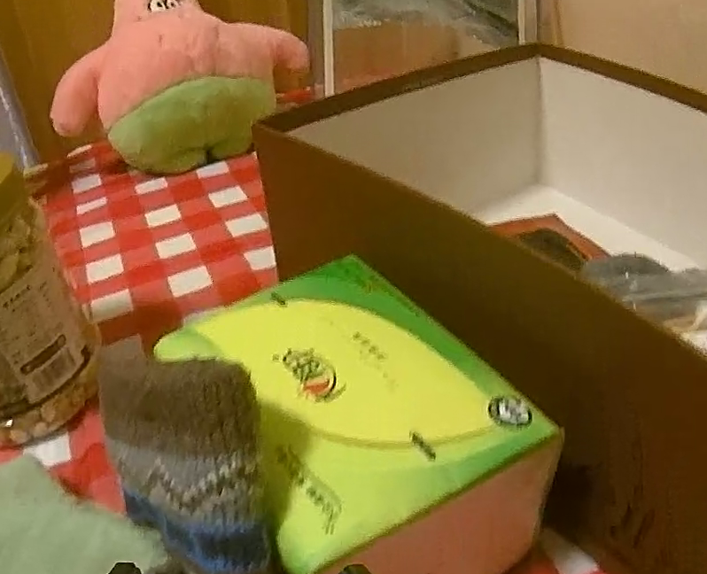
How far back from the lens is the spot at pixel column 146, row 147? 21.7 inches.
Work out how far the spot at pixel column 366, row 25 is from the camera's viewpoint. 23.7 inches.
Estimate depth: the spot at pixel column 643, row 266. 12.3 inches.
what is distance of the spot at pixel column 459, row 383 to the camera 8.6 inches.
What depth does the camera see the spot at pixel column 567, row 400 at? 8.9 inches.
